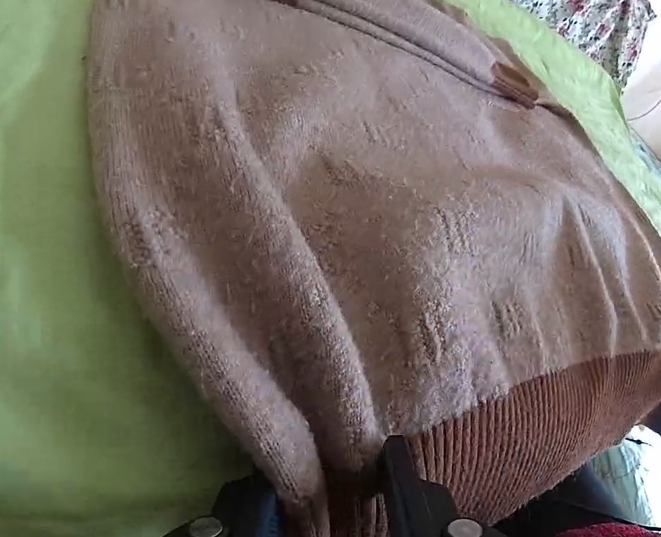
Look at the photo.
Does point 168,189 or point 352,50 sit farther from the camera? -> Point 352,50
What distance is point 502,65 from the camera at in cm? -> 39.8 cm
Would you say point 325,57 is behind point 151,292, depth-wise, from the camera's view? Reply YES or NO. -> YES
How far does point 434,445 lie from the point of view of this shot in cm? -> 12.3 cm
